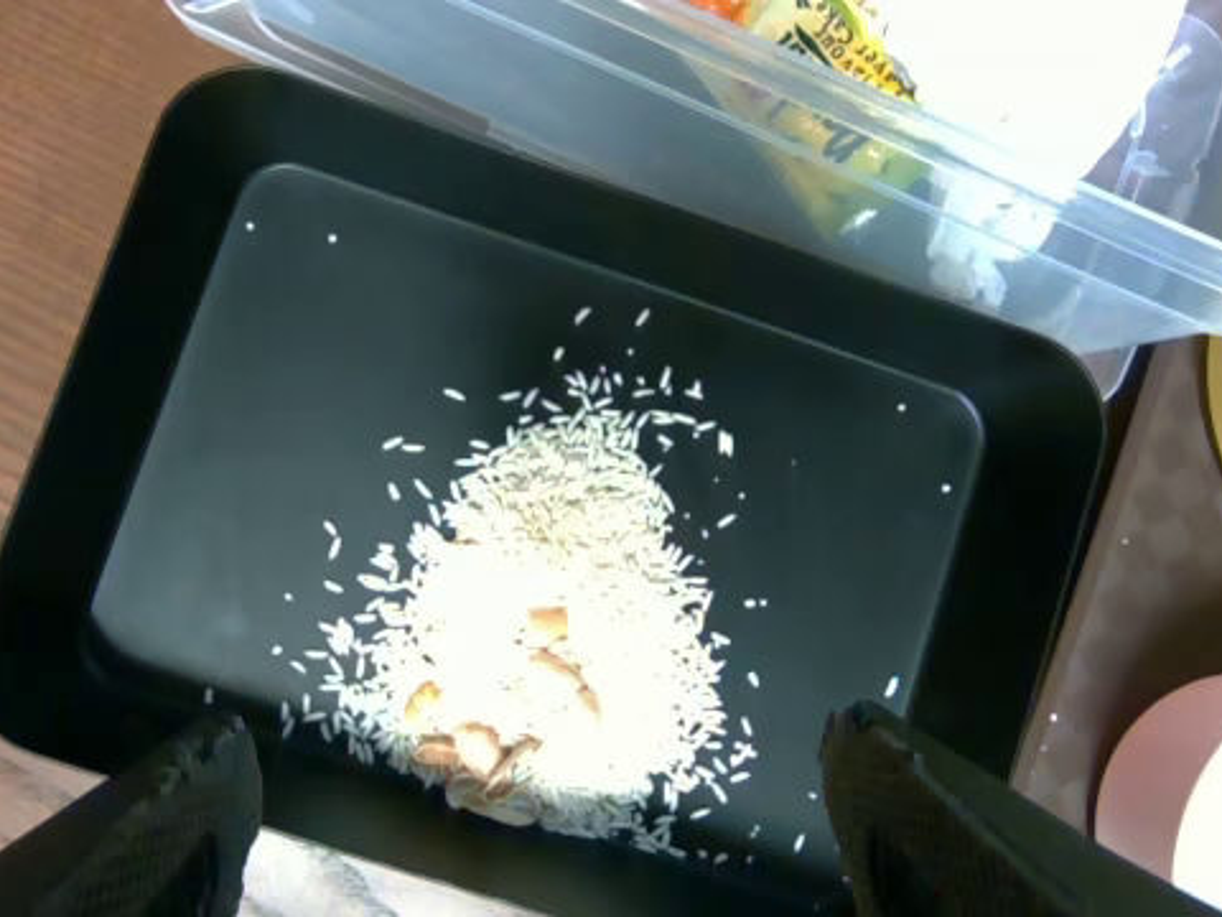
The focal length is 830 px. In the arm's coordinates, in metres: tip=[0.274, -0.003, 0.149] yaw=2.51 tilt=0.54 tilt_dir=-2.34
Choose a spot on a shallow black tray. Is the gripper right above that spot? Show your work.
Shallow black tray: at (378, 258)
Going straight down, the gripper lands at: (486, 613)
Offset right in the picture ≈ -0.035 m
Offset up in the picture ≈ 0.107 m
Picture right, in the arm's axes = (cos(yaw), sin(yaw)) = (cos(2.51), sin(2.51)) = (-0.807, 0.590)
Picture up, in the arm's axes = (-sin(yaw), cos(yaw)) = (-0.590, -0.807)
Move = offset right × picture right + offset up × picture up = -0.035 × (-0.807, 0.590) + 0.107 × (-0.590, -0.807) = (-0.035, -0.107) m
New position = tip + move = (0.274, -0.003) + (-0.035, -0.107) = (0.239, -0.110) m
Length of the move = √((-0.035)² + (-0.107)²) = 0.113 m
Lined up (within 0.02 m)? 0.113 ≥ 0.02, so no
